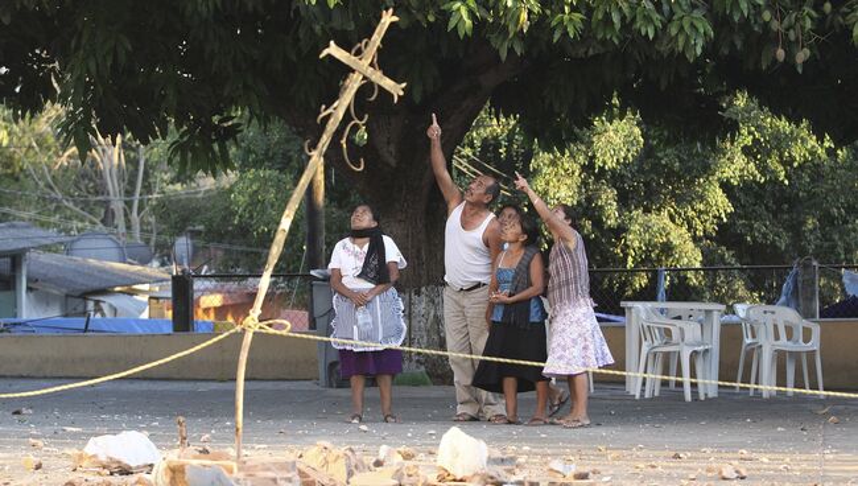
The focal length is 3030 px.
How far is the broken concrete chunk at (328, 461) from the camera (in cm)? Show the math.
Endpoints: (298, 456), (367, 469)
Real size ≈ 34.7 cm
Apparent size = √((367 - 298)² + (469 - 456)²) = 70 px
Distance = focal length × real size / apparent size = 3030 × 34.7 / 70 = 1502.0 cm
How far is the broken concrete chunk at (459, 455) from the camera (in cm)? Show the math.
Endpoints: (436, 452), (488, 452)
Real size ≈ 25.3 cm
Apparent size = 488 - 436 = 52 px
Distance = focal length × real size / apparent size = 3030 × 25.3 / 52 = 1474.2 cm
